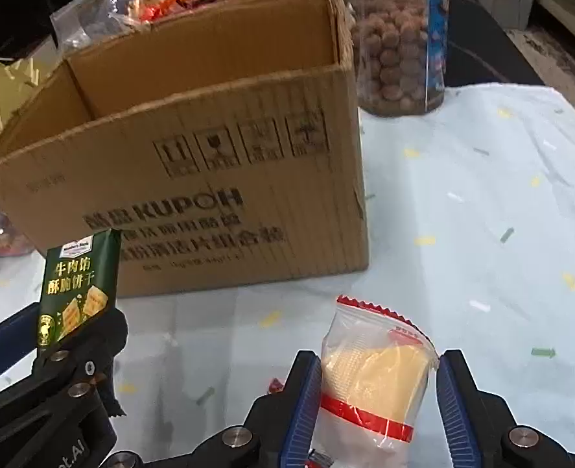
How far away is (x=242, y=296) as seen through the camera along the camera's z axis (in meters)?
0.28

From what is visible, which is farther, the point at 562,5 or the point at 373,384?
the point at 562,5

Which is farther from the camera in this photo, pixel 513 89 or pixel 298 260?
pixel 513 89

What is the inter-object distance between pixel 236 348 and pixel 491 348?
159mm

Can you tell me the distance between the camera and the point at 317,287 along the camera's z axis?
0.870 ft

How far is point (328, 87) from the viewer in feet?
0.52

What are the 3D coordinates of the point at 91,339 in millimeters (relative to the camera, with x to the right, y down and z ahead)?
(-76, 37, 135)

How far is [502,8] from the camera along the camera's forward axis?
1256 millimetres

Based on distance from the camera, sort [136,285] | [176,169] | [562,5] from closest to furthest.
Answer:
[176,169] → [136,285] → [562,5]

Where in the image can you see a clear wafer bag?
(373, 391)

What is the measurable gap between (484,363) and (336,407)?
136 millimetres

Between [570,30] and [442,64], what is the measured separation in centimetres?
118.8

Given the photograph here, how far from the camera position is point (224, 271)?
10.39 inches

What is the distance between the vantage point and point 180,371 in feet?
0.81

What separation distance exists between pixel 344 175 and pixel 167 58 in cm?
19.5

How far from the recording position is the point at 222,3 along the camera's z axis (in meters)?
0.26

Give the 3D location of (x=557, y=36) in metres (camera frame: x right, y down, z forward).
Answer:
(1.063, -0.860, 1.232)

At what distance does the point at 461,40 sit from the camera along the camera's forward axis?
47.9cm
